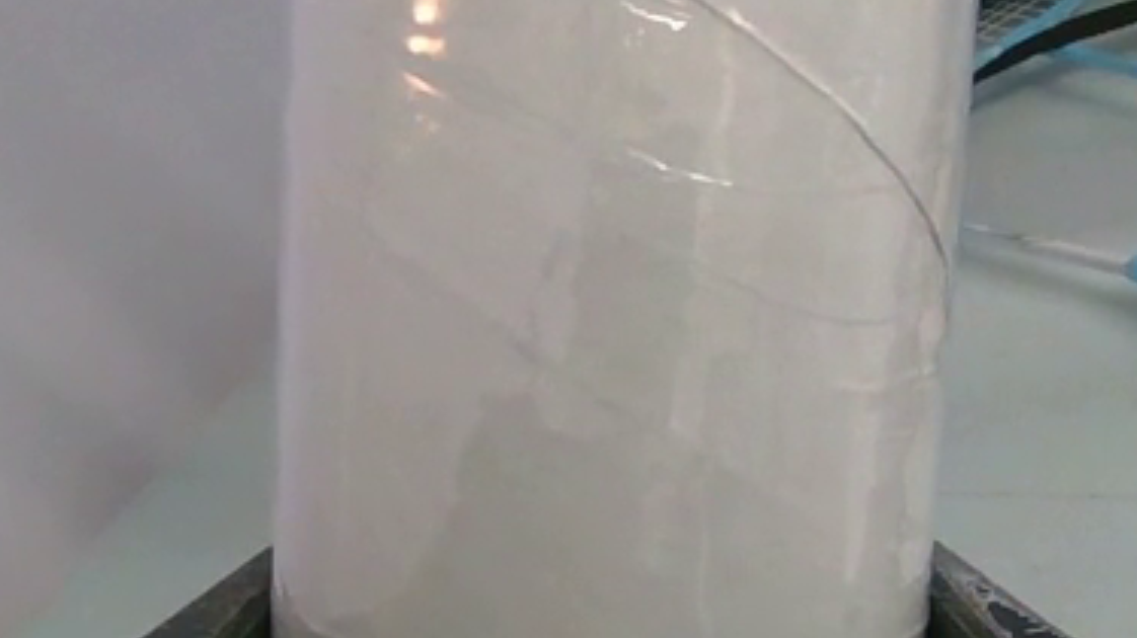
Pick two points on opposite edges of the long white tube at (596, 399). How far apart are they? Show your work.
Physical size ≈ 5.3 cm
Opposite edges: (284, 390), (937, 409)
Apparent size = sqrt((937 - 284)^2 + (409 - 390)^2) = 653 px
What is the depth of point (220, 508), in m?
0.661
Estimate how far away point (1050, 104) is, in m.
0.577
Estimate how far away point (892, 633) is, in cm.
10.8
